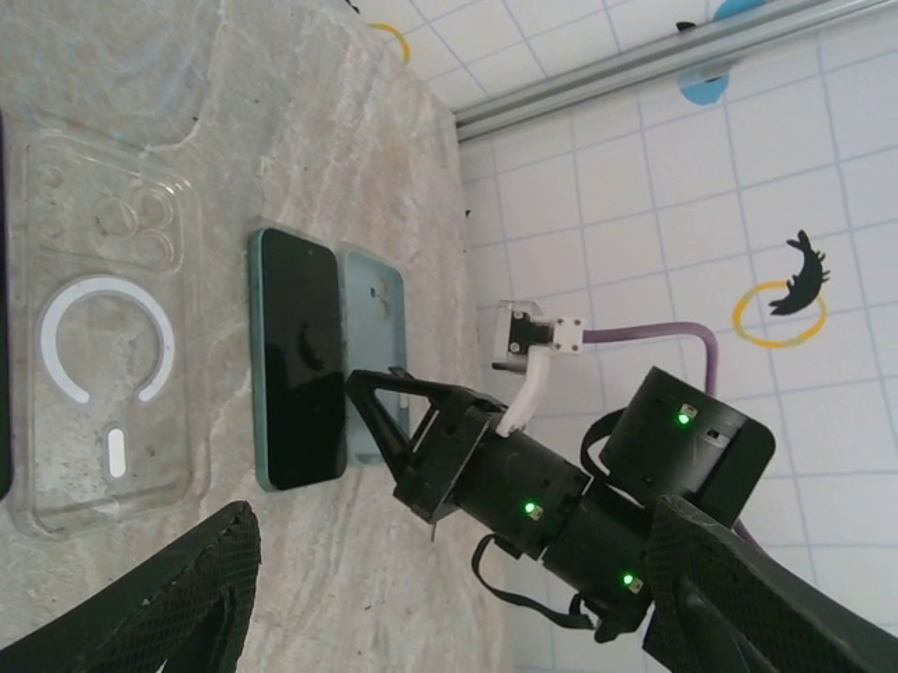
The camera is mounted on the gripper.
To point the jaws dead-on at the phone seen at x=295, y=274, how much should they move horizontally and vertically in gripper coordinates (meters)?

left by 0.092 meters and down by 0.042 meters

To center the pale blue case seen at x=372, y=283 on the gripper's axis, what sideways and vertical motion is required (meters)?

left by 0.060 meters and down by 0.083 meters

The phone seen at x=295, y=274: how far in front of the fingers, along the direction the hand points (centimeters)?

23.6 centimeters

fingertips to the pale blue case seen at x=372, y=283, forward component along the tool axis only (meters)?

0.323 meters

